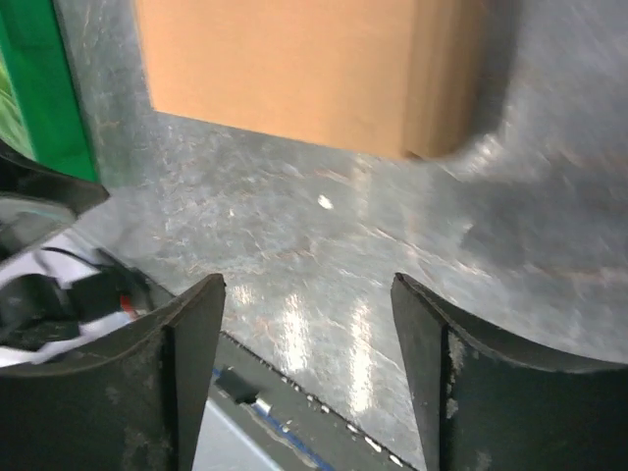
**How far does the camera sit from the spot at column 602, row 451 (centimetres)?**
4.9cm.

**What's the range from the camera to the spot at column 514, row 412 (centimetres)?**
Its depth is about 6.3cm.

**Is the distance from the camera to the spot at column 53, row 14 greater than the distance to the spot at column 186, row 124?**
Yes

